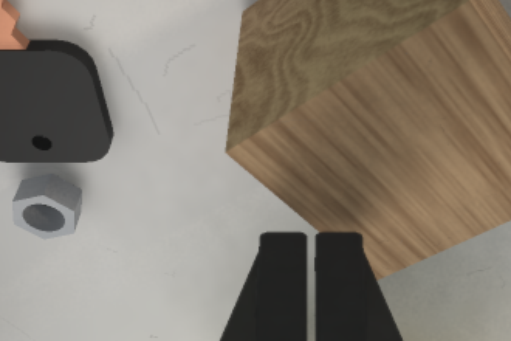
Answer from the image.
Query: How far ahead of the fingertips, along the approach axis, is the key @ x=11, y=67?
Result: 3.6 centimeters.
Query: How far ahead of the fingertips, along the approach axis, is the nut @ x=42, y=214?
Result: 3.7 centimeters.
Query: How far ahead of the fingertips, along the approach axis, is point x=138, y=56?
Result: 4.0 centimeters.
